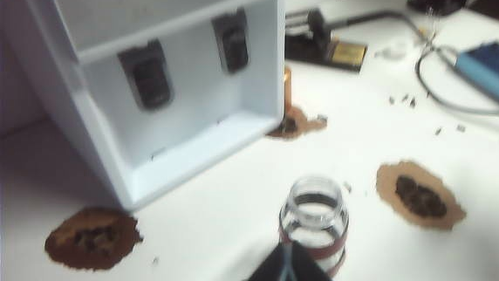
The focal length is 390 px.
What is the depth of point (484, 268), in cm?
43.1
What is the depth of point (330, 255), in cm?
34.9
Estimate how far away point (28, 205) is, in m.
0.49
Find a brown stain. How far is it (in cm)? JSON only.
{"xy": [388, 173], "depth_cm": 52.4}
